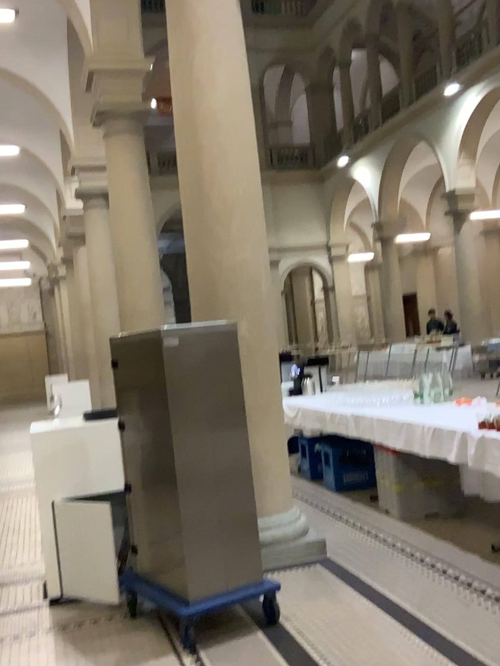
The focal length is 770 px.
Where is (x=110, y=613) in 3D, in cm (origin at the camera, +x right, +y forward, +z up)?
(-75, 406, -151)

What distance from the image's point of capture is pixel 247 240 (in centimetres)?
478

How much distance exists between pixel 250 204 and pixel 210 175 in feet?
0.98

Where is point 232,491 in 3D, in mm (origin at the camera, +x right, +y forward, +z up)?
(-83, 3649, -759)

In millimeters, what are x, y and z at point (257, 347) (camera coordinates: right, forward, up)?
(49, 4864, -94)

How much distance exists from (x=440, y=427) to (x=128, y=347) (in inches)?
80.0

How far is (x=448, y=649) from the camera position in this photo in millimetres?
3181

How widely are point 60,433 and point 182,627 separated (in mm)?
1402

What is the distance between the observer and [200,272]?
15.7 ft

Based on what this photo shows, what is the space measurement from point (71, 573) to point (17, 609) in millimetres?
346

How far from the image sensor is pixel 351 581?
4.20 meters

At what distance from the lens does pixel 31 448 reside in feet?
14.4

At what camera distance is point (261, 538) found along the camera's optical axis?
460 cm

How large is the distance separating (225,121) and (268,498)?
2.38 meters

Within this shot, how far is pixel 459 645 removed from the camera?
3.21m

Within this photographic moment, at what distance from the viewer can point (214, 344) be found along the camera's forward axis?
12.0 ft

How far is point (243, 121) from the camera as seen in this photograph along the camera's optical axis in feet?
15.9
